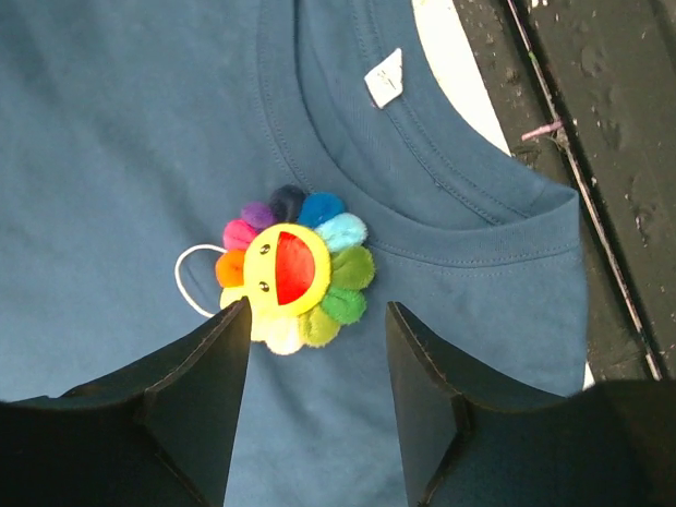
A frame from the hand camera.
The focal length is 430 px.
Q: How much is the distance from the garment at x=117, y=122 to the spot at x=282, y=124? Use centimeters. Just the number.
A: 8.3
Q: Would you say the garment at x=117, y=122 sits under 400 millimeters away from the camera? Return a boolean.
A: true
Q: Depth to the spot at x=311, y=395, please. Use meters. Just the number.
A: 0.205
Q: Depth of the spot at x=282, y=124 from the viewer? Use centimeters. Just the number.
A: 18.8
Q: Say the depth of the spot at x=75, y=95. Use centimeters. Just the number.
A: 20.6
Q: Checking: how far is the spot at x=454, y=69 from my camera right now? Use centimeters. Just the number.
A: 17.6
